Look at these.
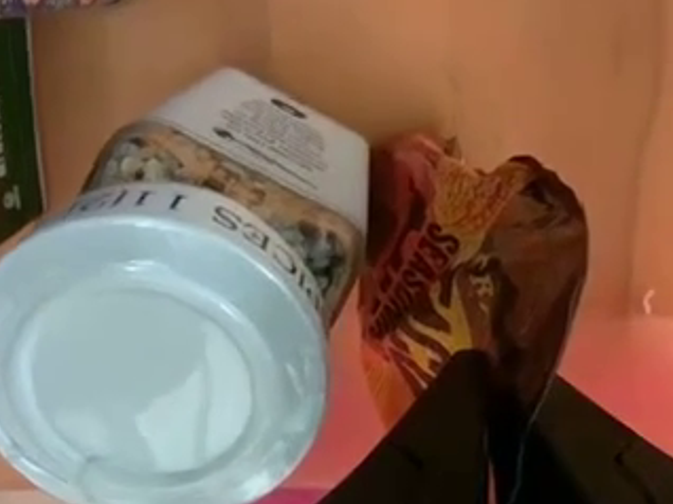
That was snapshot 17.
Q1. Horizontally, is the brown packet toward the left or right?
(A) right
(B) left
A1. (A) right

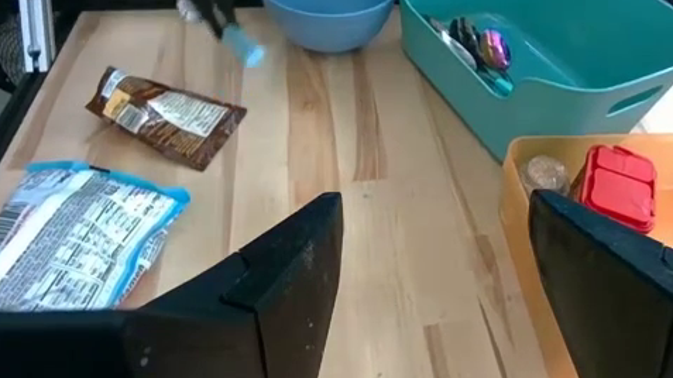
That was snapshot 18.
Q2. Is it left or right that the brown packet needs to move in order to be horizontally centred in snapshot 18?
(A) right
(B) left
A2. (A) right

